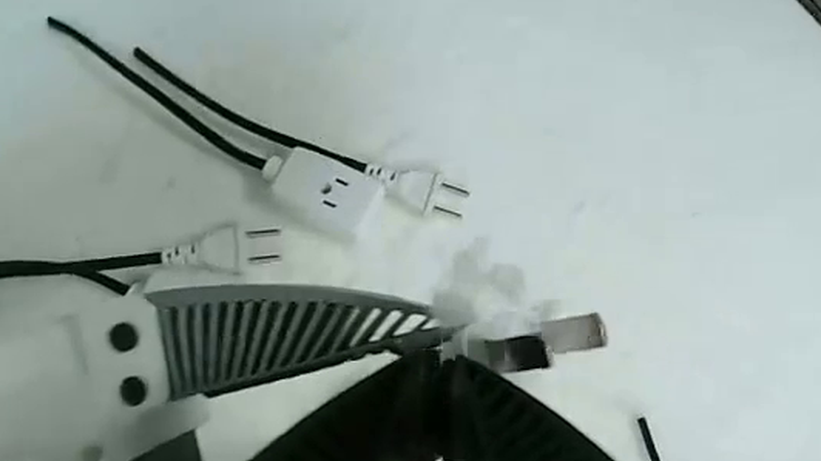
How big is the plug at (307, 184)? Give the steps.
Real span ≈ 5.6 cm
Opposite edges: (266, 164), (370, 216)
Span in pixels = √((370 - 266)² + (216 - 164)²) = 116 px
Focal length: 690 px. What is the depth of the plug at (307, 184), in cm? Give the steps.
Depth = focal length · real span / span in pixels = 690 · 5.6 / 116 = 33.3 cm
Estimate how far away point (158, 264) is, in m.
0.32
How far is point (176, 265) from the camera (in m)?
0.32
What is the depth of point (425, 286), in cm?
34.4
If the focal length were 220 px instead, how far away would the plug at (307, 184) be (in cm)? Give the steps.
Depth = focal length · real span / span in pixels = 220 · 5.6 / 116 = 10.6 cm
